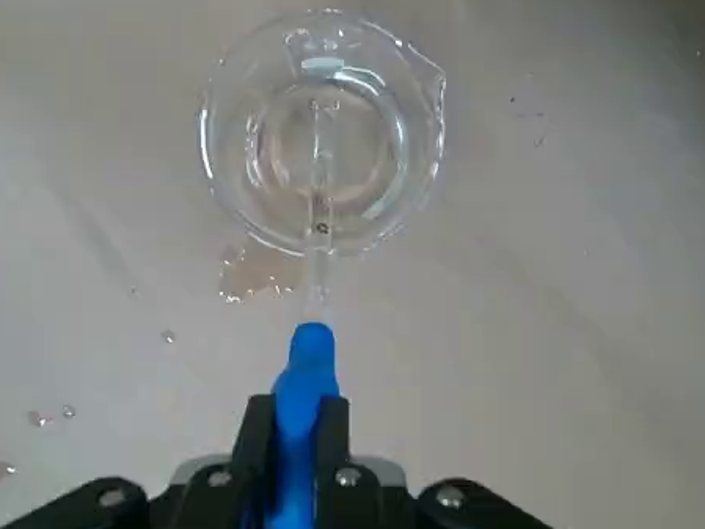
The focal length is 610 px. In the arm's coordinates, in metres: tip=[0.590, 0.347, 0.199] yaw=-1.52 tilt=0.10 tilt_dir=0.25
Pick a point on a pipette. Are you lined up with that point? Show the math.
Pipette: pixel (303, 374)
Spot straight below the gripper: (328, 304)
Gap right in the picture ≈ 0.001 m
Gap up in the picture ≈ 0.013 m (measured in the arm's xy plane; from this camera angle, the point appears below the landing spot)
Picture right, in the arm's axes = (cos(yaw), sin(yaw)) = (cos(-1.52), sin(-1.52)) = (0.051, -0.999)
Picture up, in the arm's axes = (-sin(yaw), cos(yaw)) = (0.999, 0.051)
Move = gap right · picture right + gap up · picture up = 0.001 · (0.051, -0.999) + 0.013 · (0.999, 0.051) = (0.013, 0.000) m
Target = tip + move = (0.590, 0.347) + (0.013, 0.000) = (0.603, 0.347) m
Length of the move = √(0.013² + 0.000²) = 0.013 m
Lined up (within 0.02 m)? 0.013 < 0.02, so yes
